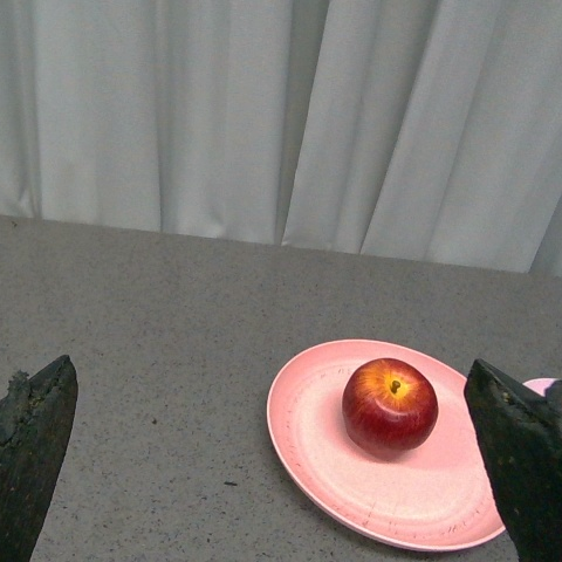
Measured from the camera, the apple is thirty-nine centimetres away.
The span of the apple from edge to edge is eight centimetres.
